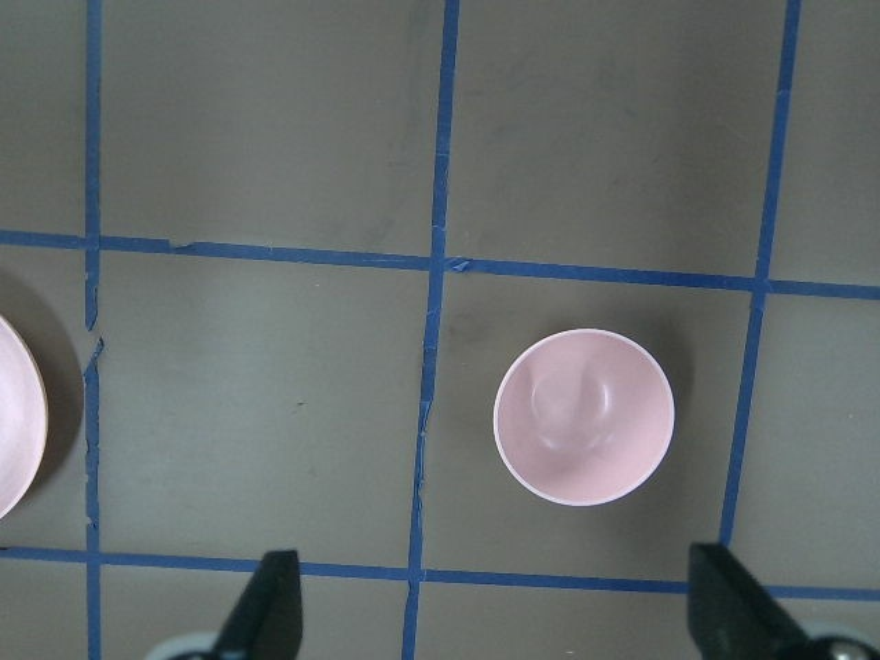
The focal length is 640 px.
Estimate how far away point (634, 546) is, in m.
0.491
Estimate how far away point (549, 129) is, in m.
0.445
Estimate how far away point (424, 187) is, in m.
0.449
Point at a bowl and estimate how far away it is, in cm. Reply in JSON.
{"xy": [585, 406], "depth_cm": 47.2}
